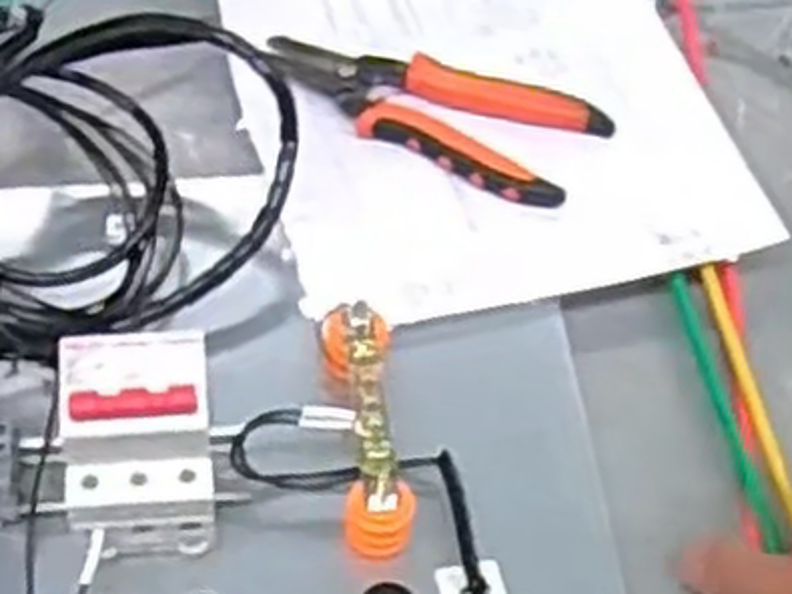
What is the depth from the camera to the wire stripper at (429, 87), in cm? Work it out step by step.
Edges: (266, 48), (611, 137)
Physical size across the line of sight ≈ 17.3 cm
Apparent size = sqrt((611 - 266)^2 + (137 - 48)^2) = 356 px
Focal length ≈ 1400 px
Depth = focal length * physical size / apparent size = 1400 * 17.3 / 356 = 68.0 cm
